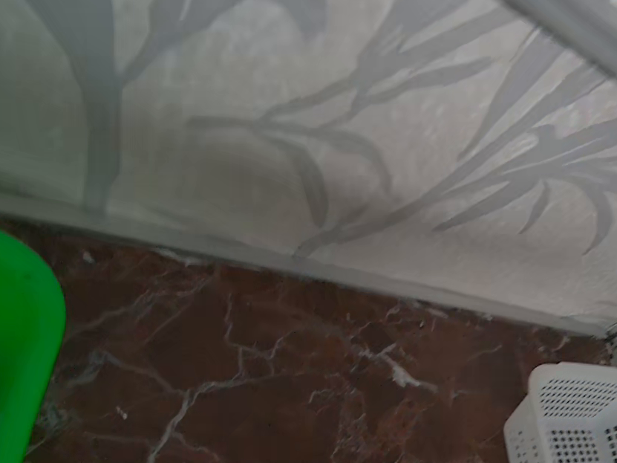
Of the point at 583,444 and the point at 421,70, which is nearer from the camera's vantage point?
the point at 421,70

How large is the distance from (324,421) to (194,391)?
127 millimetres

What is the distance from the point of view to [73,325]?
50.6 centimetres

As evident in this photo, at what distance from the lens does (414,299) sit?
669mm

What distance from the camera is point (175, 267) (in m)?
0.57

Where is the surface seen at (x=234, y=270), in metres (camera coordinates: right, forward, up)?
(-0.071, 0.588, -0.042)

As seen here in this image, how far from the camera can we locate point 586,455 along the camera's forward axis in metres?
0.61

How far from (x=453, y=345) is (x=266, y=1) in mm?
425

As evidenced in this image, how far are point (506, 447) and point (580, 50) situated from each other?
442 millimetres

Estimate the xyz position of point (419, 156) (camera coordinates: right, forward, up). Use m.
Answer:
(0.116, 0.522, 0.072)

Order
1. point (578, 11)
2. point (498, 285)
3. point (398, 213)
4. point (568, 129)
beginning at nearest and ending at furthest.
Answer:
point (578, 11), point (568, 129), point (398, 213), point (498, 285)

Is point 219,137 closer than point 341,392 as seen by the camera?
Yes

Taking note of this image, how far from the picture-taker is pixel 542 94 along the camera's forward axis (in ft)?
1.48

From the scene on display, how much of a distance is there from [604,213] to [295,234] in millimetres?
388

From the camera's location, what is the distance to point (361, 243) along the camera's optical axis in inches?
24.92

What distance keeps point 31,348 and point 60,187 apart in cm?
21.4

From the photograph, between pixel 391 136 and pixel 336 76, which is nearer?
pixel 336 76

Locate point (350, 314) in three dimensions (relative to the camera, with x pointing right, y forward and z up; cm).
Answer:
(5.1, 60.8, -9.3)

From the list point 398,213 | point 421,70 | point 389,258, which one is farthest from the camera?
point 389,258

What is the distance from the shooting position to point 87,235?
555mm

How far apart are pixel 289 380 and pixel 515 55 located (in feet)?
1.21

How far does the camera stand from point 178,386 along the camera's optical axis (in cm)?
50.3

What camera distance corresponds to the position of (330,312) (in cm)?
60.1
